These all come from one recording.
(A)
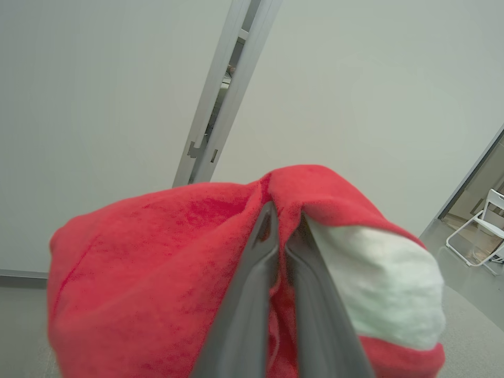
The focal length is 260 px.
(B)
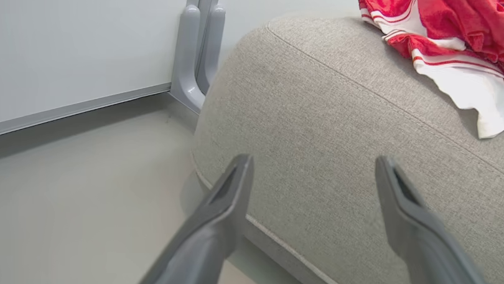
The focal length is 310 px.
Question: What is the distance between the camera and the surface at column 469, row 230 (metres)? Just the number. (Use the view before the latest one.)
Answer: 3.098

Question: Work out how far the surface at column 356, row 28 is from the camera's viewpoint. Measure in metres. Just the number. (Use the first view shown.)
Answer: 0.575

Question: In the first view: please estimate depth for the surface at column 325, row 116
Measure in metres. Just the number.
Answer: 0.670

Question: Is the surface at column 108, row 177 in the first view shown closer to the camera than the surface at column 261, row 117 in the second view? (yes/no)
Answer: No

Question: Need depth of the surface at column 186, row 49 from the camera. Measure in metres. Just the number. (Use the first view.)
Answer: 0.514

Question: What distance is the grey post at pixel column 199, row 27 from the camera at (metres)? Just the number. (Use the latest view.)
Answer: 0.624

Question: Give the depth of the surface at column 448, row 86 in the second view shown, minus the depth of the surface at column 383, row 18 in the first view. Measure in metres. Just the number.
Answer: -0.306

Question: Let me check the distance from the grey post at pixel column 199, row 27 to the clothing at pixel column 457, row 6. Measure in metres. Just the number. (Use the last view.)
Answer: 0.470

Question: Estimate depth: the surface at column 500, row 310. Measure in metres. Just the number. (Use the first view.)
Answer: 1.852

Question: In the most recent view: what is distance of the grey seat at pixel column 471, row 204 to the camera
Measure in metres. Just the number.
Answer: 0.236

